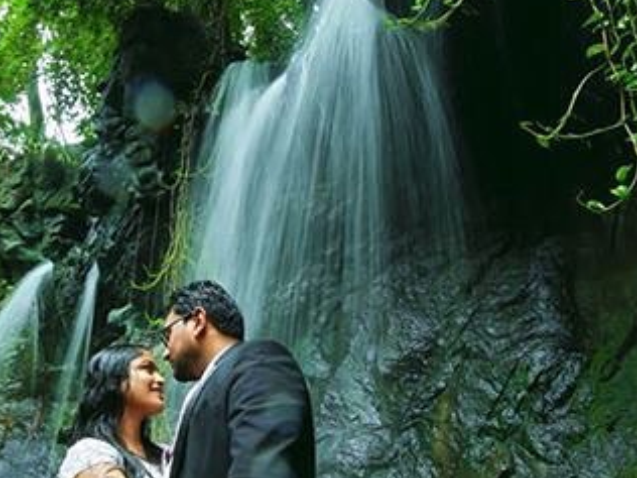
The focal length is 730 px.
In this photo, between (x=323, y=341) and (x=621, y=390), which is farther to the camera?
(x=323, y=341)

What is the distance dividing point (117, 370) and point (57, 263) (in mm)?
9024

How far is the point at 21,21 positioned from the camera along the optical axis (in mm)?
7976

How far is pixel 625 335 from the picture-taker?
5.14 m

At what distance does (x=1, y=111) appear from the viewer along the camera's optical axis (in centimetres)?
1360

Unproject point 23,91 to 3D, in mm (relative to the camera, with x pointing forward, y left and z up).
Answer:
(12458, 5200, 2581)

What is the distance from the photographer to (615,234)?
18.4 ft

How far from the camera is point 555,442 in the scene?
4.85 metres

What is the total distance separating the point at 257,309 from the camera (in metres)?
6.59

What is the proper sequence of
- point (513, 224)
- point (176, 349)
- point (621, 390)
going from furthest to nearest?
point (513, 224), point (621, 390), point (176, 349)

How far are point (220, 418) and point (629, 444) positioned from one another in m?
3.43

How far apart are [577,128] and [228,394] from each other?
4.42m

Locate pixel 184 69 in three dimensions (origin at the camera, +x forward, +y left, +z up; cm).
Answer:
(842, 157, 194)

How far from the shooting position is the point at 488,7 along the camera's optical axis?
17.6ft

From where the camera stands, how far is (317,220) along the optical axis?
6746 mm

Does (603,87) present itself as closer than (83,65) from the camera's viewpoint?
Yes

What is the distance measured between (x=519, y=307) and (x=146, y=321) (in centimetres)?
398

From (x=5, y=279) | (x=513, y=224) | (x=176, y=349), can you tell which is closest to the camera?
(x=176, y=349)

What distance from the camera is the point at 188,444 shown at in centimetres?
205

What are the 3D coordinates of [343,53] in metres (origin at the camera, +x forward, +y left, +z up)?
(6.69, -0.19, 1.63)

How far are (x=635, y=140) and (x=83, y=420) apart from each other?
6.88ft

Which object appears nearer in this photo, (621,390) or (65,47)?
(621,390)

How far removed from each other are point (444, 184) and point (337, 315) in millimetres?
1409
